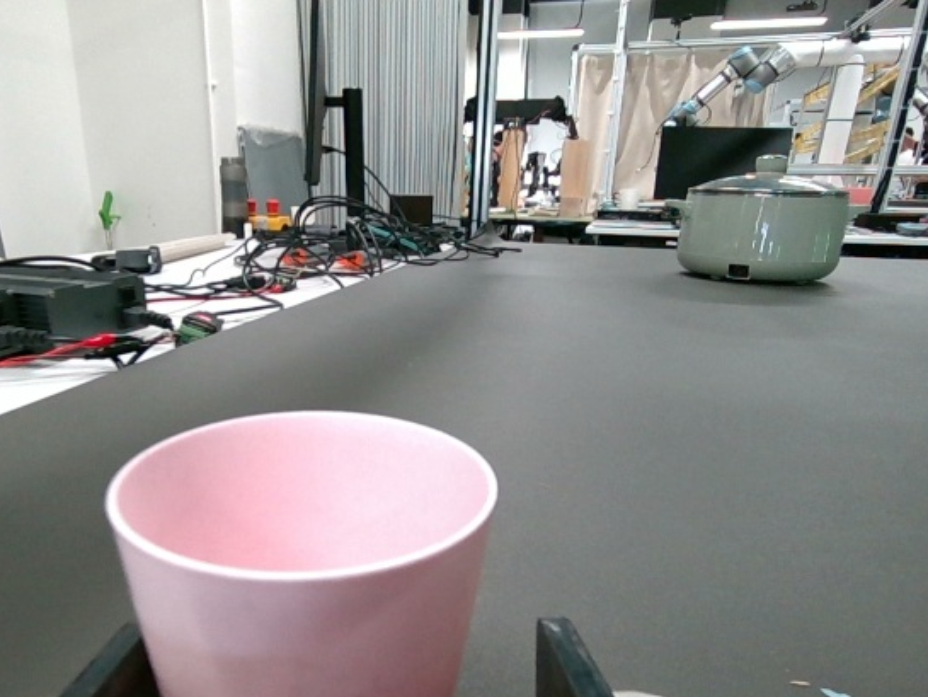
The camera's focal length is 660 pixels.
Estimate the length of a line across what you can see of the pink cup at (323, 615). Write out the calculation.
Real size ≈ 6.1 cm
Endpoints: (137, 615), (470, 615)
Size in the image = 470 − 137 = 333 px
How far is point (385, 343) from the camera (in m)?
0.609
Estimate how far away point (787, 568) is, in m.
0.255
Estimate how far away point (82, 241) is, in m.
2.686
